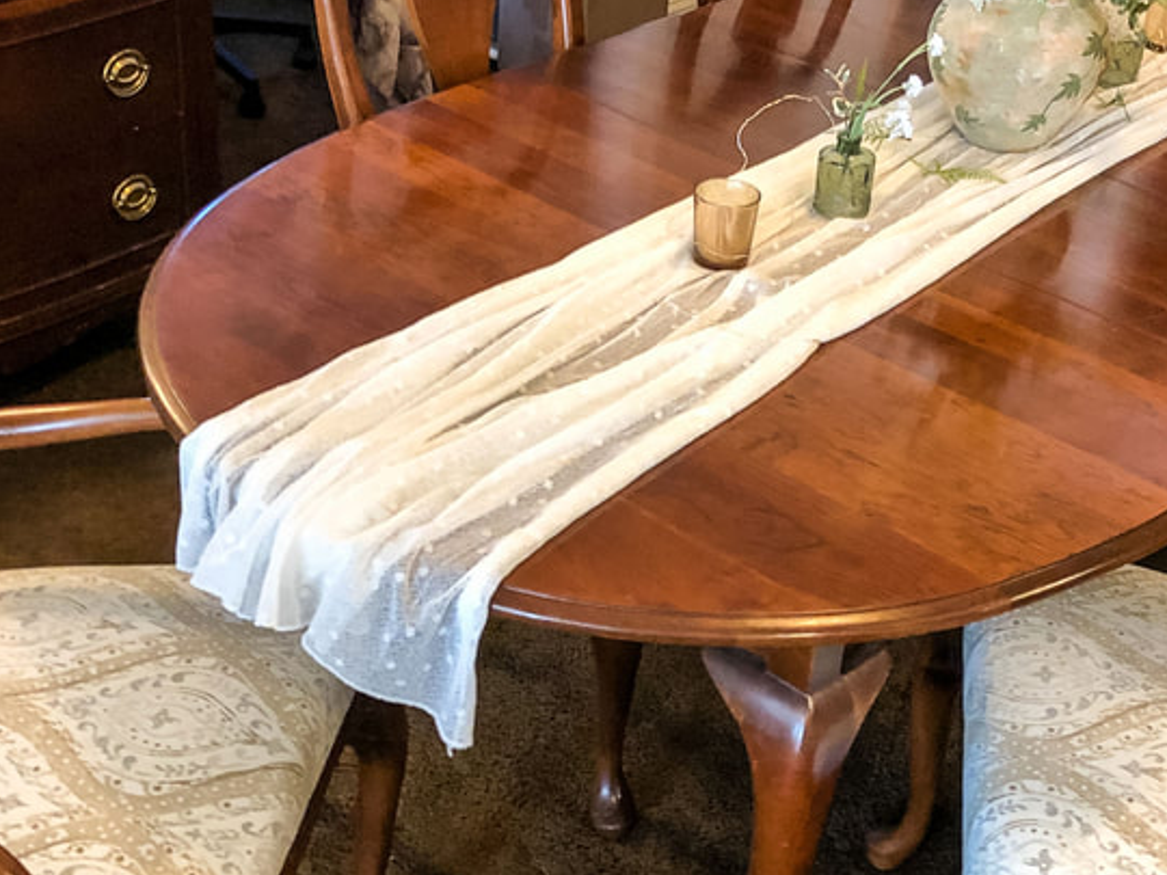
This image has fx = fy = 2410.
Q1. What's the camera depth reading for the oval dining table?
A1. Around 2.7 m

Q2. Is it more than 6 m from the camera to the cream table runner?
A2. Nope

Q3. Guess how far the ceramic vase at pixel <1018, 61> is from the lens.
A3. Around 3.1 m

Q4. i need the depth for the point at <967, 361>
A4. Around 2.8 m

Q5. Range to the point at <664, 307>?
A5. Around 2.8 m

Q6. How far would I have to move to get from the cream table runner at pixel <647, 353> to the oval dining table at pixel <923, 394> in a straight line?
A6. Around 0.3 m

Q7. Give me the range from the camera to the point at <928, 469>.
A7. Around 2.6 m

